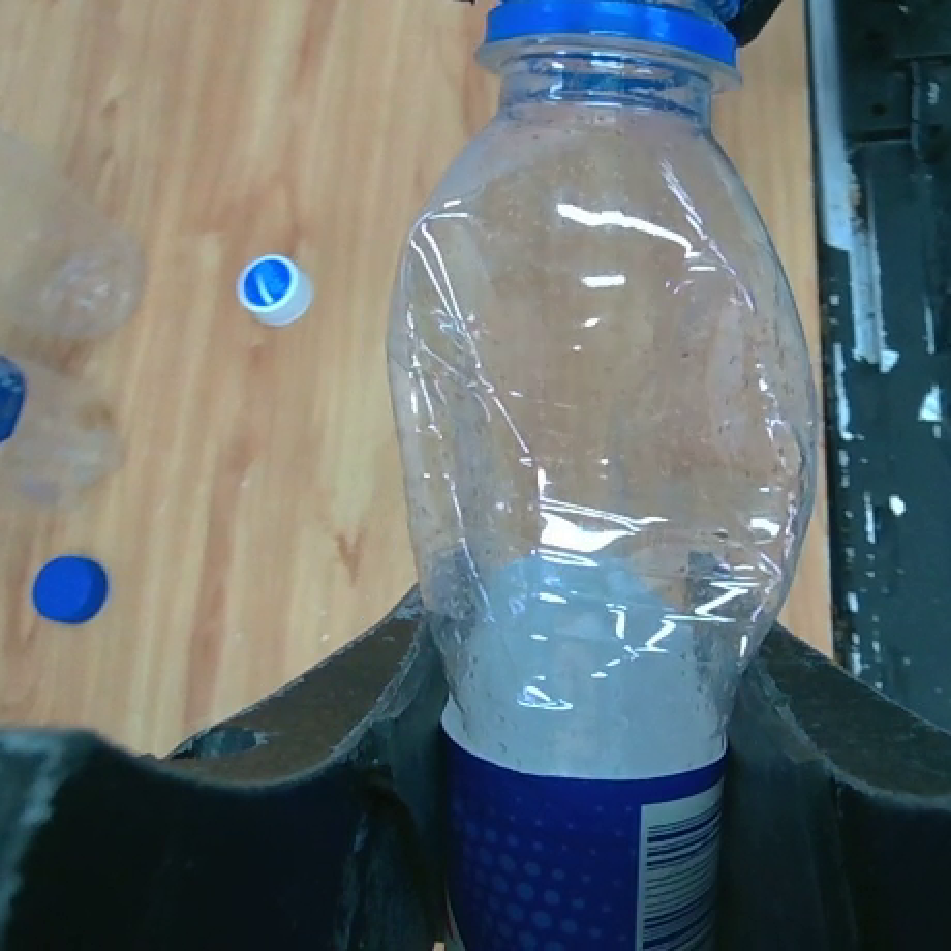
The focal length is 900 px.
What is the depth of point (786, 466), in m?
0.098
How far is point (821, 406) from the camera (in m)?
0.375
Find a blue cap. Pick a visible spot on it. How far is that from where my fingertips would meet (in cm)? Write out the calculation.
Where the fingertips would meet: pixel (586, 568), depth: about 14.9 cm
Blue cap: pixel (71, 588), depth: about 39.3 cm
Ahead = object depth - fingertip depth = 39.3 - 14.9 = 24.4 cm
Right of the fingertips: about -23.0 cm
Down from the fingertips: about 3.8 cm
Total distance = sqrt(ahead^2 + right^2 + down^2) = sqrt(24.4^2 + (-23.0)^2 + 3.8^2) = 33.7 cm
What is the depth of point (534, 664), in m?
0.091
